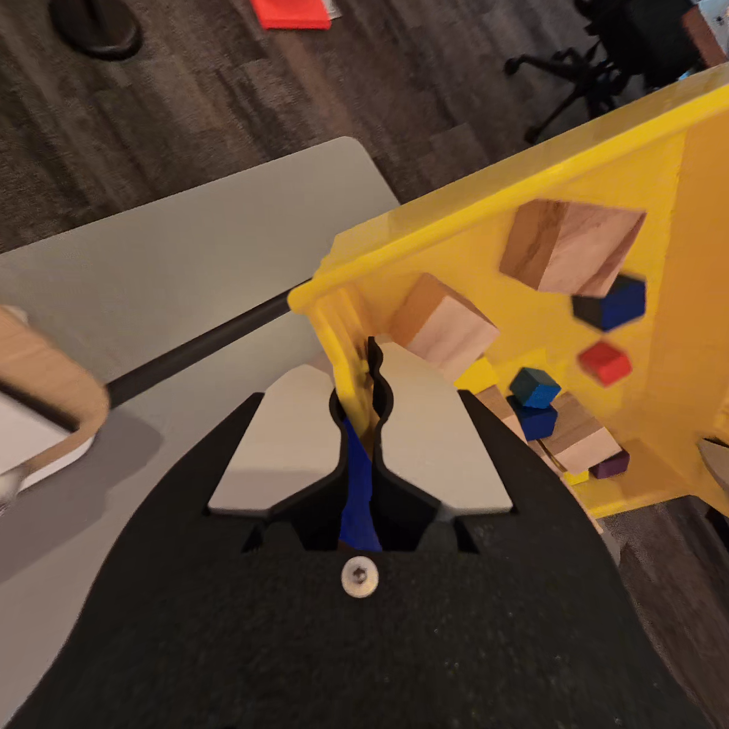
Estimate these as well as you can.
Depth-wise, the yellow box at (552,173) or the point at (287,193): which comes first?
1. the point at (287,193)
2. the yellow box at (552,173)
2
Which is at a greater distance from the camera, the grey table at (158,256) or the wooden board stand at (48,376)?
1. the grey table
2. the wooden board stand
1
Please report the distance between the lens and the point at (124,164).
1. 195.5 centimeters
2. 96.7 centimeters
2
